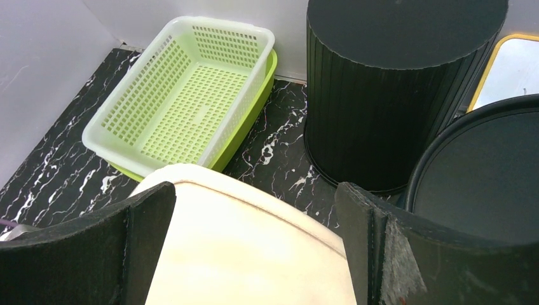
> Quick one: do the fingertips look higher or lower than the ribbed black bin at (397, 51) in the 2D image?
lower
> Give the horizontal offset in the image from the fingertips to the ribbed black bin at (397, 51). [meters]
0.124 right
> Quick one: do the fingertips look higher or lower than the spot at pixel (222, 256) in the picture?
higher
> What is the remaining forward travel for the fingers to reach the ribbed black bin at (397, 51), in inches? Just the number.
5.6
